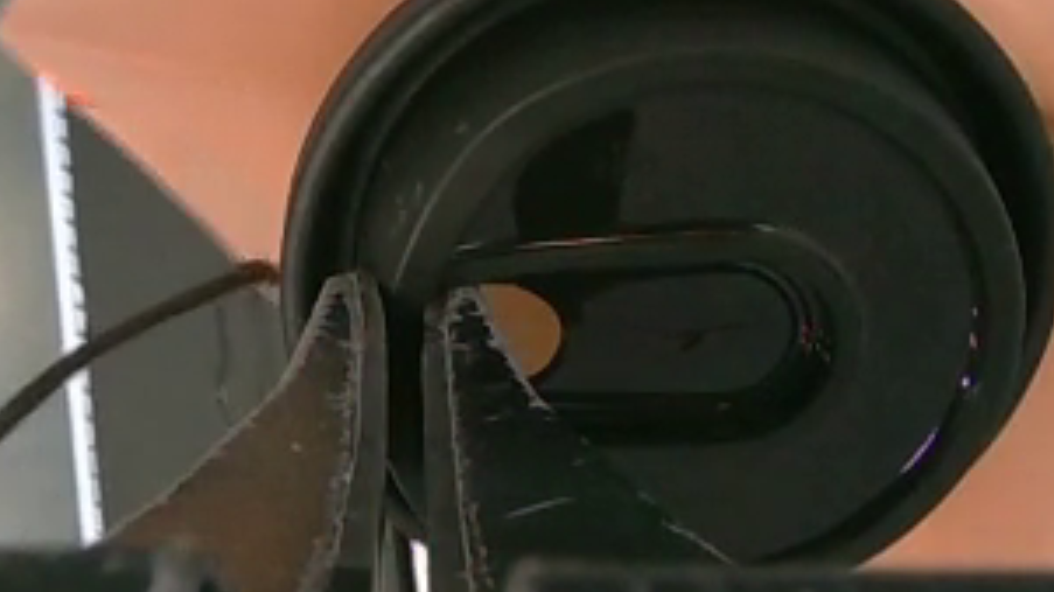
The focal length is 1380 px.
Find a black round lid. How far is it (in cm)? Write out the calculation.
Pixel: (740, 183)
Opposite edges: (380, 28), (1032, 370)
Apparent size = sqrt((1032 - 380)^2 + (370 - 28)^2) = 736 px
Physical size ≈ 8.3 cm
Distance from the camera = focal length * physical size / apparent size = 1380 * 8.3 / 736 = 15.6 cm
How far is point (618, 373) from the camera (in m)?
0.160
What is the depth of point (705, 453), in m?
0.158
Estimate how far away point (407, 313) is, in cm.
12.9
